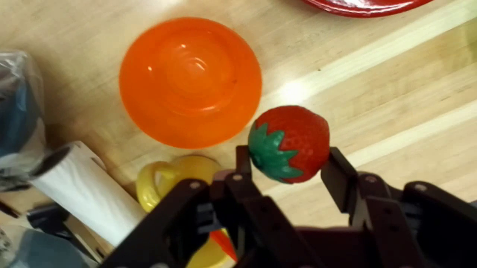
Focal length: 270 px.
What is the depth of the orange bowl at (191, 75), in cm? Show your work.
Actual size ≈ 12.7 cm
Edges: (119, 83), (261, 83)
Apparent size = 261 − 119 = 142 px
Depth = focal length × actual size ÷ apparent size = 270 × 12.7 ÷ 142 = 24.1 cm
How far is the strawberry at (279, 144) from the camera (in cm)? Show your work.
Actual size ≈ 4.5 cm
Edges: (248, 144), (329, 144)
Apparent size = 329 − 248 = 81 px
Depth = focal length × actual size ÷ apparent size = 270 × 4.5 ÷ 81 = 15.0 cm
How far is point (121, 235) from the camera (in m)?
0.306
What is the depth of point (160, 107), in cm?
27.4
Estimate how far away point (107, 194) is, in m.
0.291
